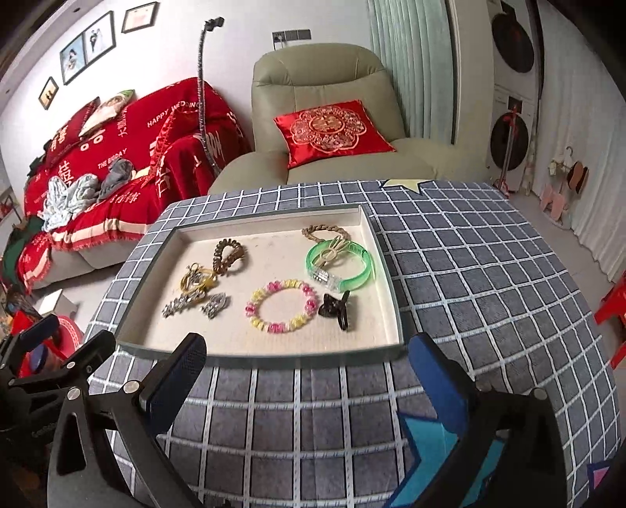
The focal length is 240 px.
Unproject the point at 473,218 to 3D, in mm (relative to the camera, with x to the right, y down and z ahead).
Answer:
(279, -81, 328)

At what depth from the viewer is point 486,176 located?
0.62 metres

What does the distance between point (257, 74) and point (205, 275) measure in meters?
1.21

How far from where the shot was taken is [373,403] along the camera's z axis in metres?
0.17

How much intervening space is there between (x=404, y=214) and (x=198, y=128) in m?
1.11

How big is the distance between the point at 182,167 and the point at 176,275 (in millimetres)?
670

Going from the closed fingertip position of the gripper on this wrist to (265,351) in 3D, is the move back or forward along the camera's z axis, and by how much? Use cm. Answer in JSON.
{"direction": "forward", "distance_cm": 8.1}

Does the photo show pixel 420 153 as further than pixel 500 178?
No

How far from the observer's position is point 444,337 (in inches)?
7.72

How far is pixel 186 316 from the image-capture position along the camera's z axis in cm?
24.7

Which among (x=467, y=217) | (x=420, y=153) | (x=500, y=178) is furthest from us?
(x=500, y=178)

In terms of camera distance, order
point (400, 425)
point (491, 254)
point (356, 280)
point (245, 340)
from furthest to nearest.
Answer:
1. point (491, 254)
2. point (356, 280)
3. point (245, 340)
4. point (400, 425)

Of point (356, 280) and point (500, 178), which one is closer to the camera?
point (356, 280)

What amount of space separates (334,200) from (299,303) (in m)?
0.22

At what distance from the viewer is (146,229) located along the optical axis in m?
0.90

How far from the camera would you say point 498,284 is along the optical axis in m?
0.23

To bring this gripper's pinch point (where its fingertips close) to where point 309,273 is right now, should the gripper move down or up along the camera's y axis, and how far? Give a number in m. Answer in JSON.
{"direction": "up", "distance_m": 0.029}

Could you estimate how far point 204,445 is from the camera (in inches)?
5.80

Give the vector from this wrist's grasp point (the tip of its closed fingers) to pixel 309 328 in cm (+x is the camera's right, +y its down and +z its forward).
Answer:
(0.2, 2.2, 9.4)

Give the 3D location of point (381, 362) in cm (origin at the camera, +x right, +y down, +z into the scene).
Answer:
(6.4, 8.1, 18.8)

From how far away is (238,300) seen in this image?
256 millimetres

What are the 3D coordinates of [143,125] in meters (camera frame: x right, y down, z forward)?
(-1.052, -0.918, 1.087)

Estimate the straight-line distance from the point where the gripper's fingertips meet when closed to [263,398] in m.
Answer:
0.10

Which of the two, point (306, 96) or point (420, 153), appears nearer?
point (420, 153)

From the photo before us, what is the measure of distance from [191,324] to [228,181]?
573 mm

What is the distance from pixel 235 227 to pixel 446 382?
0.33 metres

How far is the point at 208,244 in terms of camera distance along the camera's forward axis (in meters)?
0.34
